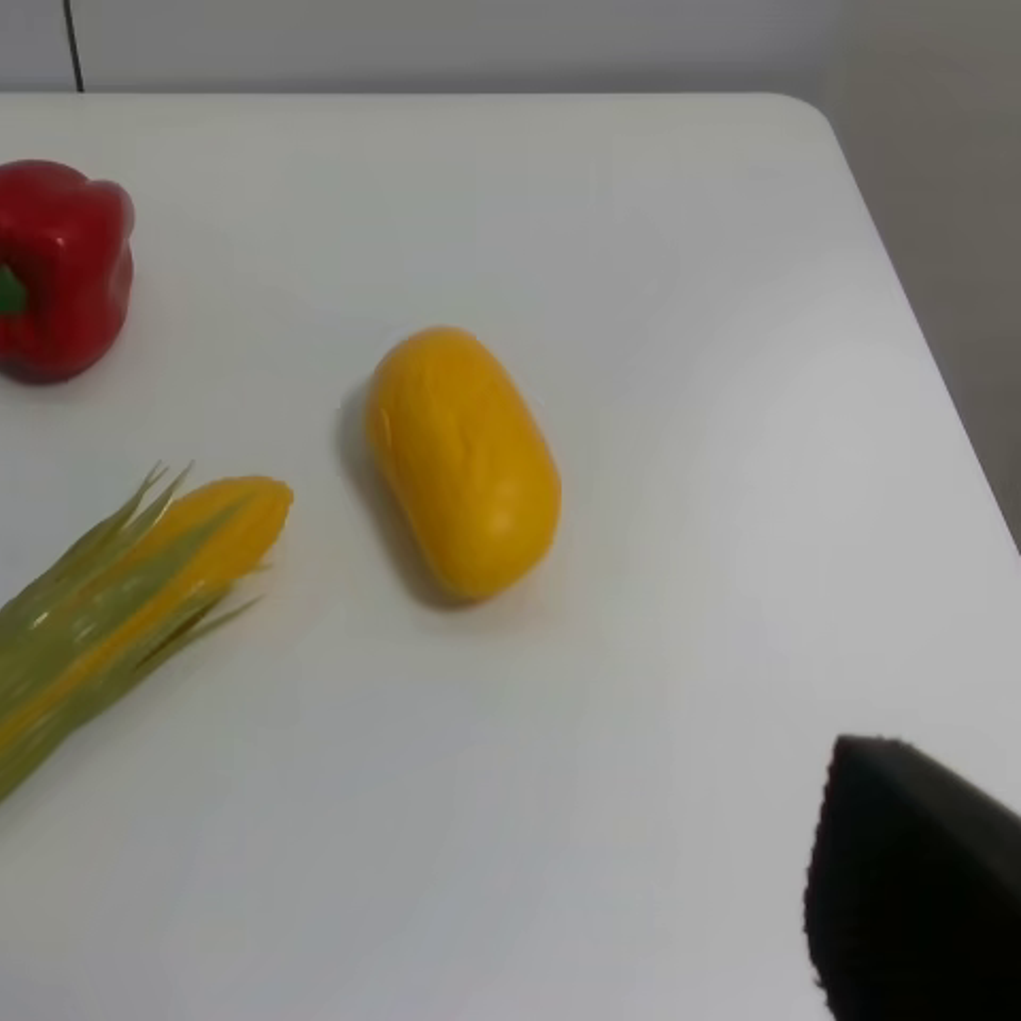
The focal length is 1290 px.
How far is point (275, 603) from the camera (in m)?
0.472
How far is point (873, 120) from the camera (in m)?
0.711
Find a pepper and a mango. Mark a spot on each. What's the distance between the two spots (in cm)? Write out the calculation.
Pepper: pixel (35, 266), depth ≈ 50.2 cm
Mango: pixel (456, 441), depth ≈ 46.1 cm
Gap in the image plane ≈ 17.4 cm
Depth gap = 50.2 - 46.1 = 4.1 cm
Straight-line distance = √(gap in the image plane² + depth gap²) = √(17.4² + 4.1²) = 17.9 cm
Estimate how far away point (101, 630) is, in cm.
42.1
